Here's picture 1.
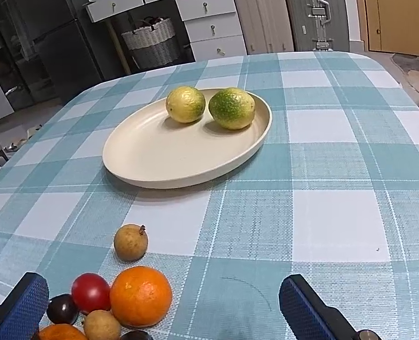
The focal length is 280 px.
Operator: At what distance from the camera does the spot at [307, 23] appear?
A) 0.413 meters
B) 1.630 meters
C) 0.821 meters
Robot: B
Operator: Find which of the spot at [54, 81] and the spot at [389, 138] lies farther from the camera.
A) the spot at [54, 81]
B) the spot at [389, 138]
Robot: A
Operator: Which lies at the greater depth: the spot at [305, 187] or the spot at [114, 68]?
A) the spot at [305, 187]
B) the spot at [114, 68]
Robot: B
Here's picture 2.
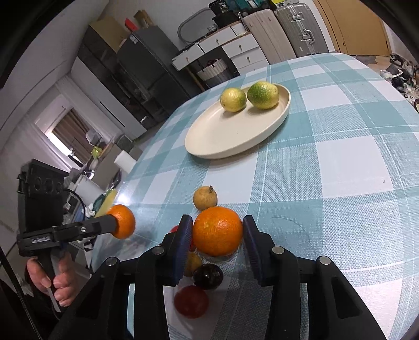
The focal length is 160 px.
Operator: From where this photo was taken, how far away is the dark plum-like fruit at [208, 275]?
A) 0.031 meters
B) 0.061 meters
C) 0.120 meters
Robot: C
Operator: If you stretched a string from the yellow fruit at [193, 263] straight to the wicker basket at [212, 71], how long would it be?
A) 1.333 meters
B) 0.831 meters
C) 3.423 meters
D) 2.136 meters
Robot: D
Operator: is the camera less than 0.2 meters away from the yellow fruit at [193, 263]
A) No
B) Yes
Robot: B
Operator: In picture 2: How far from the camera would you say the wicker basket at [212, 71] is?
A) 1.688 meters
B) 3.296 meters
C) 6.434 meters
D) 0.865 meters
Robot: A
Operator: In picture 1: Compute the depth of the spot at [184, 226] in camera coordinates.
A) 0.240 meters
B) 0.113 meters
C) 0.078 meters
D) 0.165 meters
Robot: A
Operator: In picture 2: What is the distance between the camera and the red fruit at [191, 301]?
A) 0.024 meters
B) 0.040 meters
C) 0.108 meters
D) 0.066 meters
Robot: C
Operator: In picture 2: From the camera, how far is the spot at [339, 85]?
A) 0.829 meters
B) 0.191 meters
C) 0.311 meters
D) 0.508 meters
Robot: B
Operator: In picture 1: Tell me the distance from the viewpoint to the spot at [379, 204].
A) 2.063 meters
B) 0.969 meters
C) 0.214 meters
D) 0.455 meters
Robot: C
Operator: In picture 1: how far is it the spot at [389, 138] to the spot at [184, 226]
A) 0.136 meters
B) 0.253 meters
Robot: B
